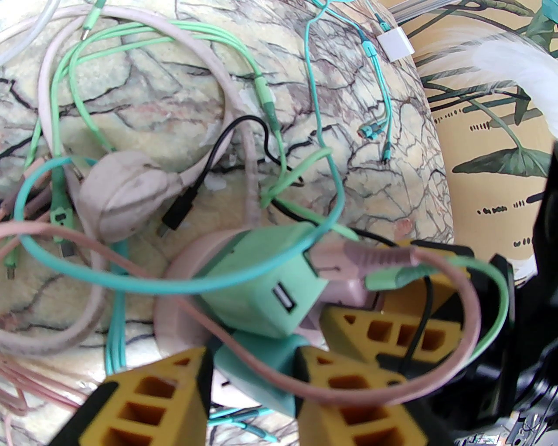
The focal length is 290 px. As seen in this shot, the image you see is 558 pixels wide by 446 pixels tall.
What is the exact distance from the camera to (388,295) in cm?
13.5

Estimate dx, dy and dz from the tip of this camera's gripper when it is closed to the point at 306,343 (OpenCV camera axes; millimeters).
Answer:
(23, -1, 0)

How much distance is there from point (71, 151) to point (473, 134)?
71.3 centimetres

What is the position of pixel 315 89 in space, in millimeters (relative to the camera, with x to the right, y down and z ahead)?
(56, -114, 243)

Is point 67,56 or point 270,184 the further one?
point 270,184

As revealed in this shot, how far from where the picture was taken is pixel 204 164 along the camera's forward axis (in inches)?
6.20

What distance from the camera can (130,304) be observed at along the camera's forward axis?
5.12 inches

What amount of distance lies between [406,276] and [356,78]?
278 millimetres

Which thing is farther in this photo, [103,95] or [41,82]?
[103,95]

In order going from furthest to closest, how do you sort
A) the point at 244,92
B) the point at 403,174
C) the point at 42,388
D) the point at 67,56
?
the point at 403,174
the point at 244,92
the point at 67,56
the point at 42,388

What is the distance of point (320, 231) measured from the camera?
0.319 feet

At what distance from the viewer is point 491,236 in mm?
482

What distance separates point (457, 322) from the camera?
0.374 feet

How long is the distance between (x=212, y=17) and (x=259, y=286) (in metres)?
0.20

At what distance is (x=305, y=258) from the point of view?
96 mm

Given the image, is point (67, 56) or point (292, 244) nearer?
point (292, 244)

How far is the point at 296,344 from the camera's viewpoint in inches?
3.55

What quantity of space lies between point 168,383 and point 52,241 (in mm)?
88

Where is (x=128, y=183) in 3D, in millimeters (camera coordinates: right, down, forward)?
(-43, -11, 93)

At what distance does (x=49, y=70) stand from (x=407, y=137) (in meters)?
0.43

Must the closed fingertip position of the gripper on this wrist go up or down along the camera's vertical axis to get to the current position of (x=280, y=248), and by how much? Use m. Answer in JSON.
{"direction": "up", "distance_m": 0.035}

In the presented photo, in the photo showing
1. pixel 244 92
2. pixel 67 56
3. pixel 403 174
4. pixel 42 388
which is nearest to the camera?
pixel 42 388

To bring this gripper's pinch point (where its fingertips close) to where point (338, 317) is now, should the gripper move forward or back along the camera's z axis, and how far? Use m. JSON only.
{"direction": "forward", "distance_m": 0.021}

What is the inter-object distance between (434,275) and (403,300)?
0.03 meters

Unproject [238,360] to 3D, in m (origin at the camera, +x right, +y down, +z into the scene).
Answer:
(-0.005, 0.050, 0.091)

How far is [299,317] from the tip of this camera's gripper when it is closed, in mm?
23

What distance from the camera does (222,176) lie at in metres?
0.17
